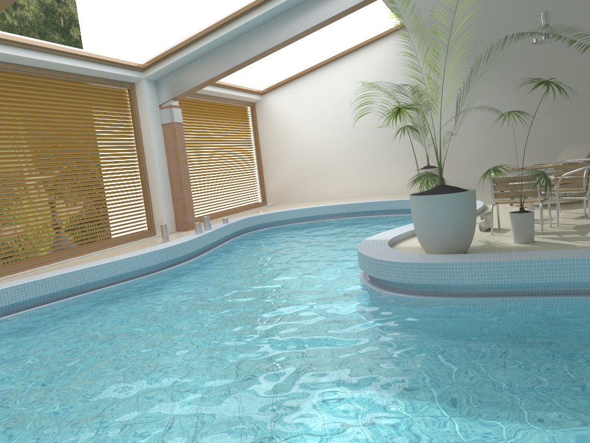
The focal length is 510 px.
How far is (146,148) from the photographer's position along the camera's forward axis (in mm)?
10054

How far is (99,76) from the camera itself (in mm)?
9024

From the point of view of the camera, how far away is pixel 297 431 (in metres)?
2.60

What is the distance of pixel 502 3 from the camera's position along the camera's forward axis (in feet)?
39.9

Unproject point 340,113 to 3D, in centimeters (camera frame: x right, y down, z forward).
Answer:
(124, -295, 1397)

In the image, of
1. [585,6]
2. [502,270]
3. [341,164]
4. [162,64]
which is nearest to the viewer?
[502,270]

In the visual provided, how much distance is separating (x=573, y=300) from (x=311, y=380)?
2.41 m

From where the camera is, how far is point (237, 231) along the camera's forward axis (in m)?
10.8

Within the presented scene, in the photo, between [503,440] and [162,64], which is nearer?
[503,440]

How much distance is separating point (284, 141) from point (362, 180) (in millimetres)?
2532

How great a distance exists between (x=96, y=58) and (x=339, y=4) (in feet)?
13.7

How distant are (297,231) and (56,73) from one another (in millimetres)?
5194

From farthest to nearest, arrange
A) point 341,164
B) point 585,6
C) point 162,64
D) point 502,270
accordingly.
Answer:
1. point 341,164
2. point 585,6
3. point 162,64
4. point 502,270

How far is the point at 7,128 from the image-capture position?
297 inches

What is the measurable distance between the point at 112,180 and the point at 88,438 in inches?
290

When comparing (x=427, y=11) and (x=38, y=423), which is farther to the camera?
(x=427, y=11)

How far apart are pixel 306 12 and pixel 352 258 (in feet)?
15.1

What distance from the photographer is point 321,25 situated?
8931 mm

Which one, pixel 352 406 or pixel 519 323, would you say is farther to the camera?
pixel 519 323

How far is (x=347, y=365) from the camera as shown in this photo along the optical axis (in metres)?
3.36

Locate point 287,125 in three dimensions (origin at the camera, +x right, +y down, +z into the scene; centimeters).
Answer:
(-21, -274, 1458)

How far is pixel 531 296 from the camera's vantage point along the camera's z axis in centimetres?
436

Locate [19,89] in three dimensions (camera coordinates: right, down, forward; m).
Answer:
(-4.22, -2.02, 7.82)
